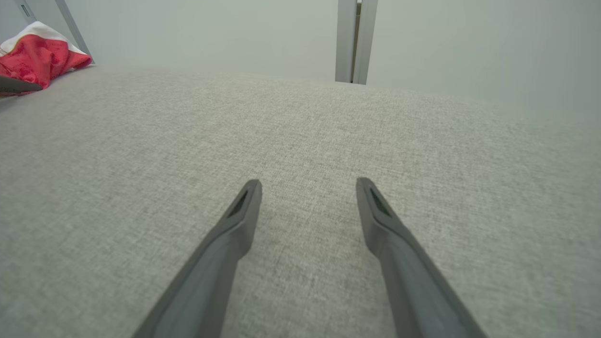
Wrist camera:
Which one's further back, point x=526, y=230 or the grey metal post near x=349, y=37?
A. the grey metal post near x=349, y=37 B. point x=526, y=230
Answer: A. the grey metal post near x=349, y=37
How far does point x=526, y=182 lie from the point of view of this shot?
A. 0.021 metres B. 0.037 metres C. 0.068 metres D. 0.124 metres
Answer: D. 0.124 metres
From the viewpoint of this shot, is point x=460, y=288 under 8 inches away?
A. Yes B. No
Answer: A. Yes
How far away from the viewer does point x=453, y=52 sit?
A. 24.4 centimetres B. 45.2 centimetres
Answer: B. 45.2 centimetres
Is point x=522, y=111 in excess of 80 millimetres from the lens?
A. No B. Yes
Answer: B. Yes
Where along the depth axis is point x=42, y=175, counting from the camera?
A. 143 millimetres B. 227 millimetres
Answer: A. 143 millimetres
